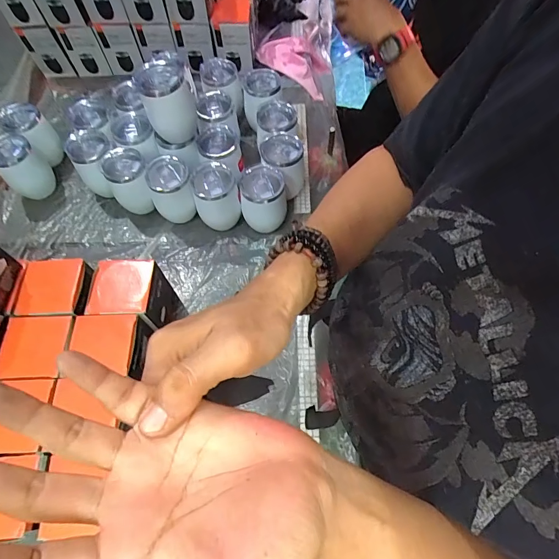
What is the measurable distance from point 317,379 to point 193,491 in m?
0.449

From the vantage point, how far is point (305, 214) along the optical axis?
77.0 centimetres

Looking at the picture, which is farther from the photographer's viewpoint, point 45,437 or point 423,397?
point 423,397

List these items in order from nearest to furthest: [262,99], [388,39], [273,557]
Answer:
[273,557]
[388,39]
[262,99]

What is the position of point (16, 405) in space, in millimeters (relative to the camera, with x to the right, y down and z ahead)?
(-117, 56, 168)

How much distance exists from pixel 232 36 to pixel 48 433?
3.163 feet

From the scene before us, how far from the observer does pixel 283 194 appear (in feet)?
2.166

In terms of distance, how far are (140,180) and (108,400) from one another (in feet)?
1.928

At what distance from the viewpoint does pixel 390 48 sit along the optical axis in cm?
65.1

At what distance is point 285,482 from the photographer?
0.174 metres

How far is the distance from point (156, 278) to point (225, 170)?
238mm

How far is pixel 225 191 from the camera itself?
66.4 cm

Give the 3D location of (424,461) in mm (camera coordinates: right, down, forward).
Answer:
(104, 130, 270)

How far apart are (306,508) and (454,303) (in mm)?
158

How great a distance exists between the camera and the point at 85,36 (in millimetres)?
927

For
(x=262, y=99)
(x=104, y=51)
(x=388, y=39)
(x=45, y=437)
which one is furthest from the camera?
(x=104, y=51)

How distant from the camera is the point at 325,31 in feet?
3.432

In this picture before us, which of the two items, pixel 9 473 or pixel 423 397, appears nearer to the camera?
pixel 9 473

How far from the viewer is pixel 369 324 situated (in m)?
0.361

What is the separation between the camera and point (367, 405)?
34.9 centimetres

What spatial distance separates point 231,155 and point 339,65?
6.371 feet

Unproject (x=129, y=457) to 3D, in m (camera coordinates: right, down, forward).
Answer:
(-0.071, 0.085, 0.179)
